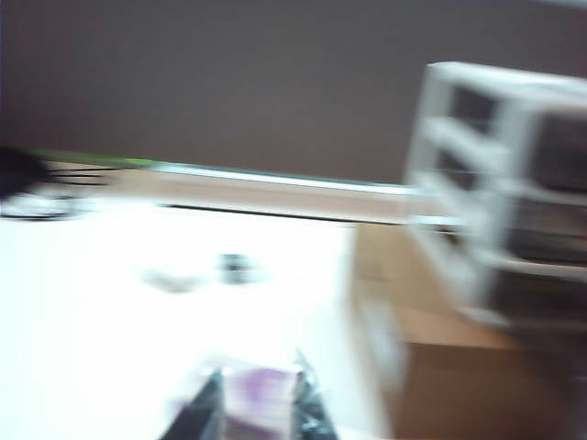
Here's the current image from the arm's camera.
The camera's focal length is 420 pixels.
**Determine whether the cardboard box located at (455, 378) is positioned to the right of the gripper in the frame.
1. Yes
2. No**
1.

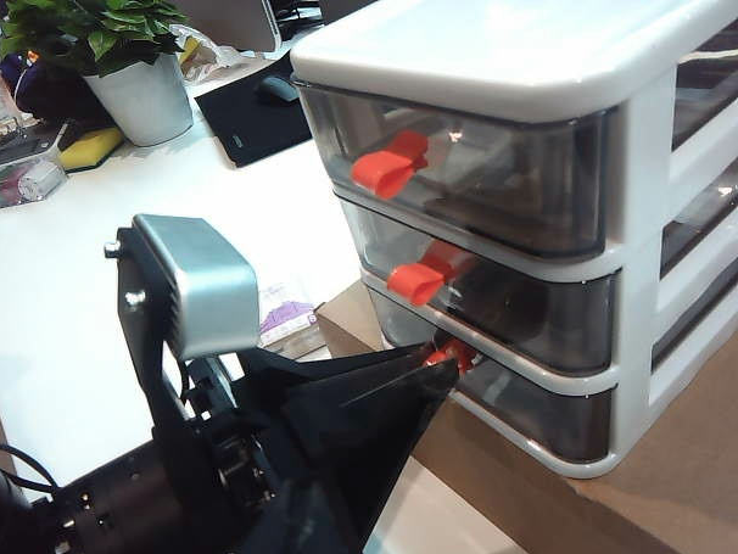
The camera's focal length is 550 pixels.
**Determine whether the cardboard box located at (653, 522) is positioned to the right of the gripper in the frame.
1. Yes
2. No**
1.

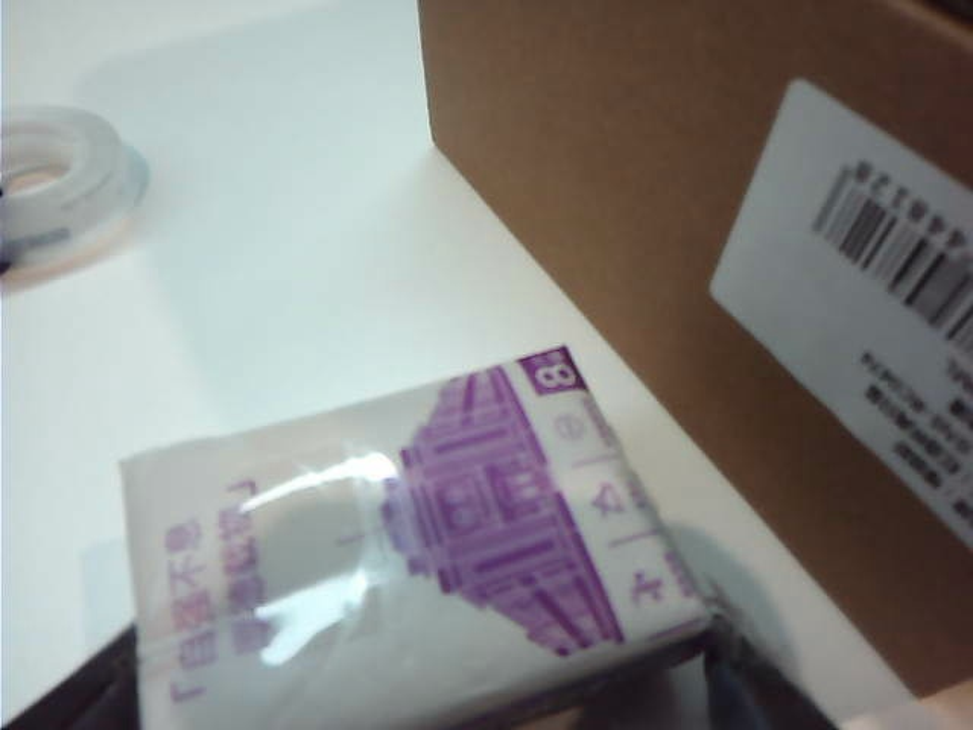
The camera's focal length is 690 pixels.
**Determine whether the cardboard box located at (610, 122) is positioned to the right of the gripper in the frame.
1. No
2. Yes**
2.

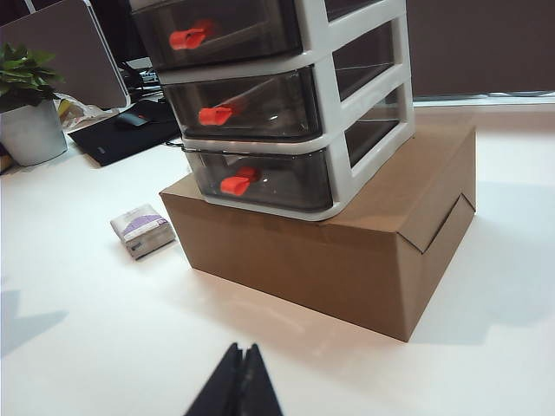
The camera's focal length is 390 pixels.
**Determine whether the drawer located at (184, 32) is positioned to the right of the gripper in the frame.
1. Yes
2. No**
2.

